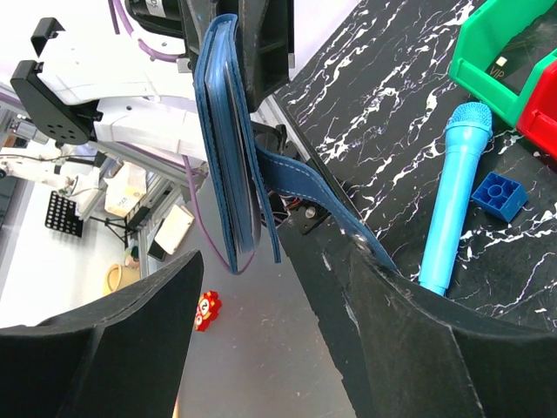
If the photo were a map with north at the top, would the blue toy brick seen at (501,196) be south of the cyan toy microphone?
yes
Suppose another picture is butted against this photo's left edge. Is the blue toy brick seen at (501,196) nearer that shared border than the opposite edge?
no
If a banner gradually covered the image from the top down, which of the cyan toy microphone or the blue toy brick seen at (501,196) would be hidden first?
the cyan toy microphone
